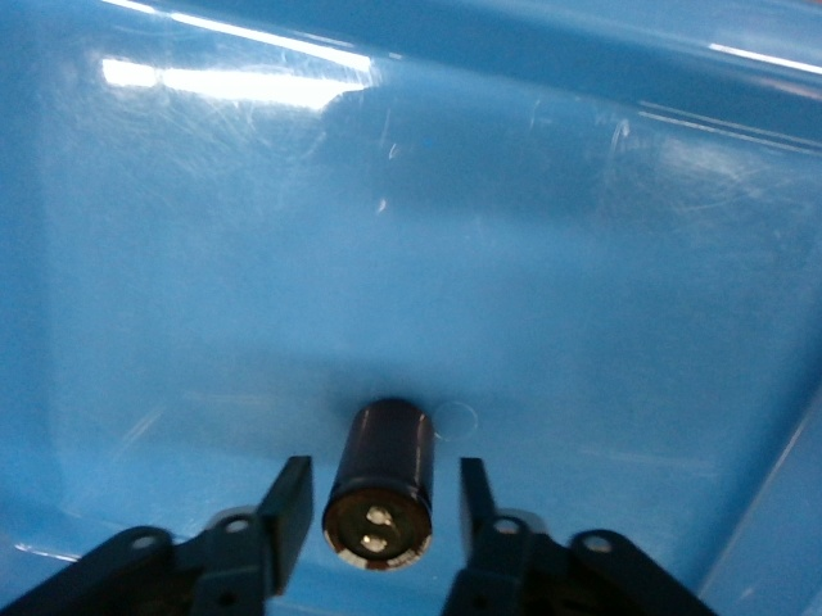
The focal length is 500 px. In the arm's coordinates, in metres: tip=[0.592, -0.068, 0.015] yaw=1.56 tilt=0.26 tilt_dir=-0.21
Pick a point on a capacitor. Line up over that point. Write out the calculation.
Capacitor: pixel (382, 474)
Where the gripper would land: (383, 501)
Gap right in the image ≈ 0.004 m
Gap up in the image ≈ 0.029 m
Image right, in the arm's axes = (cos(yaw), sin(yaw)) = (cos(1.56), sin(1.56)) = (0.011, 1.000)
Image up, in the arm's axes = (-sin(yaw), cos(yaw)) = (-1.000, 0.011)
Move = gap right × image right + gap up × image up = 0.004 × (0.011, 1.000) + 0.029 × (-1.000, 0.011) = (-0.029, 0.004) m
New position = tip + move = (0.592, -0.068) + (-0.029, 0.004) = (0.563, -0.064) m
Distance to move = √((-0.029)² + 0.004²) = 0.029 m
Lined up to begin with (within 0.02 m)? 0.029 ≥ 0.02, so no
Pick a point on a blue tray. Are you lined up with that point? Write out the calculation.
Blue tray: pixel (540, 257)
Where the gripper would land: (383, 501)
Gap right in the image ≈ 0.049 m
Gap up in the image ≈ 0.079 m
Image right, in the arm's axes = (cos(yaw), sin(yaw)) = (cos(1.56), sin(1.56)) = (0.011, 1.000)
Image up, in the arm's axes = (-sin(yaw), cos(yaw)) = (-1.000, 0.011)
Move = gap right × image right + gap up × image up = 0.049 × (0.011, 1.000) + 0.079 × (-1.000, 0.011) = (-0.078, 0.050) m
New position = tip + move = (0.592, -0.068) + (-0.078, 0.050) = (0.514, -0.018) m
Distance to move = √((-0.078)² + 0.050²) = 0.093 m
Lined up (within 0.02 m)? 0.093 ≥ 0.02, so no
